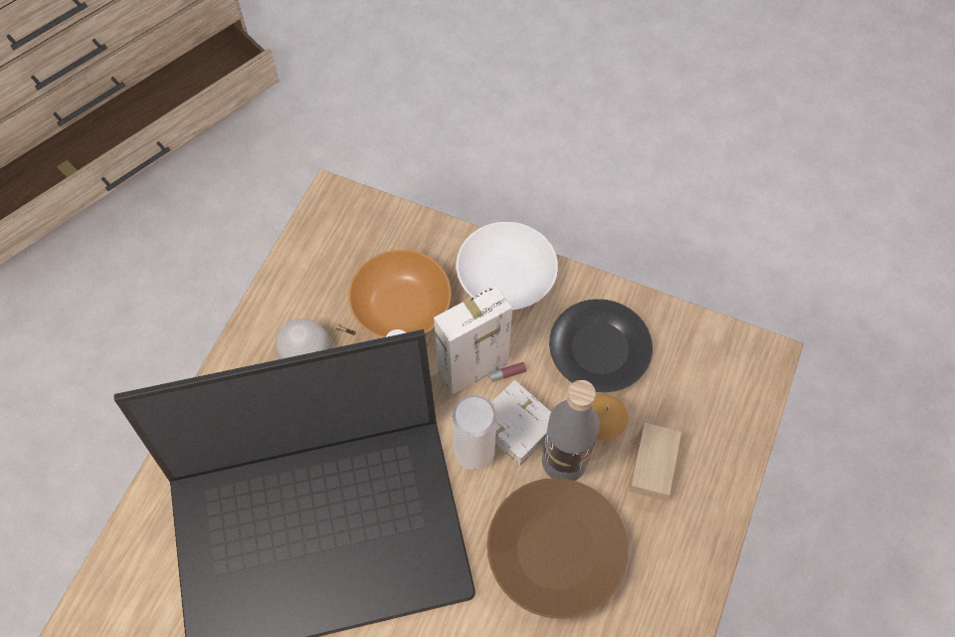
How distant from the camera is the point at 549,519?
1243mm

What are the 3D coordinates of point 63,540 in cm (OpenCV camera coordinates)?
(-83.5, 44.8, 197.6)

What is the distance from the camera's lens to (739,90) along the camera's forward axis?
8.204ft

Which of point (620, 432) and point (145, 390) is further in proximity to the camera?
point (620, 432)

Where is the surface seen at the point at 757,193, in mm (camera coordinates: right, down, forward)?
(673, -300, 2358)

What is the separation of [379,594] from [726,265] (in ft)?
4.464

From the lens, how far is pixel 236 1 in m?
2.251

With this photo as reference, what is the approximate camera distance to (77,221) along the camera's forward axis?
2.318m

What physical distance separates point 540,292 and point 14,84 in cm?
125.6

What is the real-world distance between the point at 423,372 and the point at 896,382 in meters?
1.369

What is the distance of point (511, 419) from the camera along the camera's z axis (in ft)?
4.183

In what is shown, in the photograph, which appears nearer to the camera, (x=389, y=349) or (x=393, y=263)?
(x=389, y=349)

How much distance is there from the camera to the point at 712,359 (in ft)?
4.423

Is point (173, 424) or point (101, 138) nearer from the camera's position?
point (173, 424)

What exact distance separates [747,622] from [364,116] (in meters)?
1.469

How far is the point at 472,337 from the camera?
1.202 meters

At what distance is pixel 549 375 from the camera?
133.7cm
